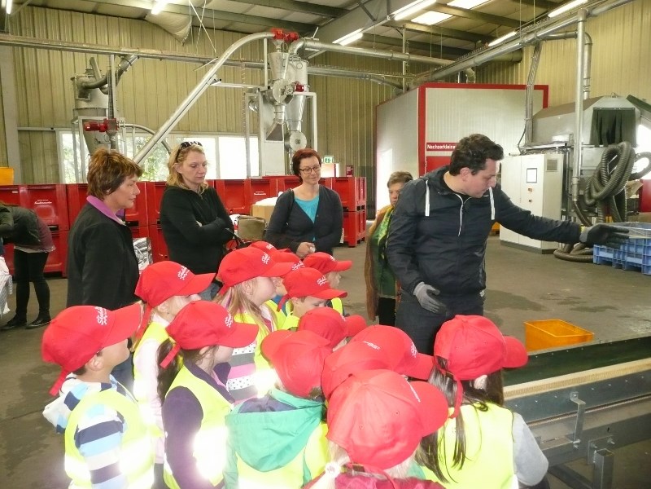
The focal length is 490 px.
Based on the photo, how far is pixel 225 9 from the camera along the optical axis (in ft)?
36.2

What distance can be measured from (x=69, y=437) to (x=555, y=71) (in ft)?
42.0

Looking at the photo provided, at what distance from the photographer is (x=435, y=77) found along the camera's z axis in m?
11.7

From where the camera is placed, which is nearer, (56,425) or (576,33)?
(56,425)

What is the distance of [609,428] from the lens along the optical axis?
61.0 inches

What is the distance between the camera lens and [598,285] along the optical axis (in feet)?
19.4

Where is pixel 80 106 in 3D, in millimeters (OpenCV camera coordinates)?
(-4444, -2507, 8875)

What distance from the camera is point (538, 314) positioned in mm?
4801

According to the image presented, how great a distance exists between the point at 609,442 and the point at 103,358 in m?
1.57

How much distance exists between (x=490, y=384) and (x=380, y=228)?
166cm

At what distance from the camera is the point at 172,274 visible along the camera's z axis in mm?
1849

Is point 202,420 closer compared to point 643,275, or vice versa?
point 202,420

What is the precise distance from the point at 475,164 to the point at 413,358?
3.02 ft

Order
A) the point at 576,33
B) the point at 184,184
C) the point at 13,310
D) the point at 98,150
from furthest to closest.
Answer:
the point at 576,33 > the point at 13,310 > the point at 184,184 > the point at 98,150

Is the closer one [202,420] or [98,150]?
[202,420]

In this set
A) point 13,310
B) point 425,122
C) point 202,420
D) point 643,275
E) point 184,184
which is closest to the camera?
point 202,420

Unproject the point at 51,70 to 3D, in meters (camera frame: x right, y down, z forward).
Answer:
(-5.87, -3.73, 10.48)

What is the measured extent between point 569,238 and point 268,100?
19.8 ft

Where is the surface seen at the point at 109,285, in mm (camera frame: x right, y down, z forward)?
(-831, 158, 1878)

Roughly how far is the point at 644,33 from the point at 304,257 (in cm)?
998

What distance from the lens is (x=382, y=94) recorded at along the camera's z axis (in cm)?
1425

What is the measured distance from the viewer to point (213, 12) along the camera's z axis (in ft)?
35.8

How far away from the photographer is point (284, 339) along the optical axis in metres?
1.38
